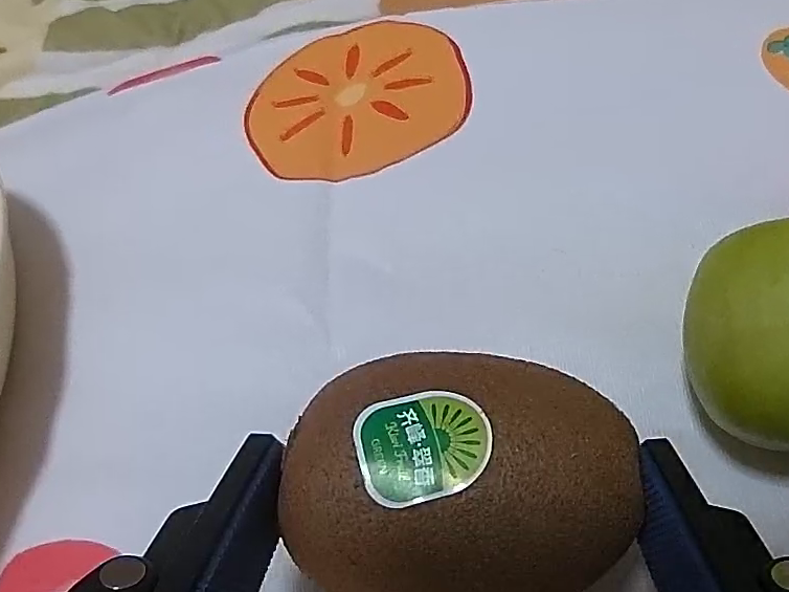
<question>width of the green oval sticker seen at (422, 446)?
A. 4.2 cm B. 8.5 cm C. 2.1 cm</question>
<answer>C. 2.1 cm</answer>
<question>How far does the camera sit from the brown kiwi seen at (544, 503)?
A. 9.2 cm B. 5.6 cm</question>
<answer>A. 9.2 cm</answer>
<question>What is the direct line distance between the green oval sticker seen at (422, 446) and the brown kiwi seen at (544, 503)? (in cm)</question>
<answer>2.0 cm.</answer>
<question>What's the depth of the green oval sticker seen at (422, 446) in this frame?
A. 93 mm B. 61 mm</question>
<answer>A. 93 mm</answer>
